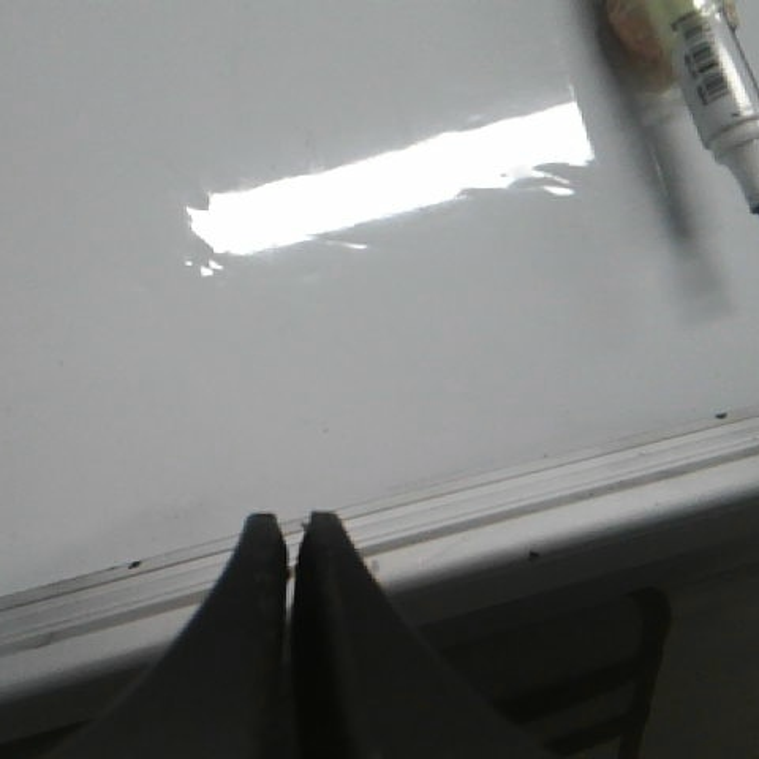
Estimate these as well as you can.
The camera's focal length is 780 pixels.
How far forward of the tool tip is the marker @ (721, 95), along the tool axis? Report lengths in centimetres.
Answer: 9.3
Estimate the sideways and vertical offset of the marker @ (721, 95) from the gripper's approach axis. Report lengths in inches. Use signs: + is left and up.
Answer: [-4.0, 2.5]
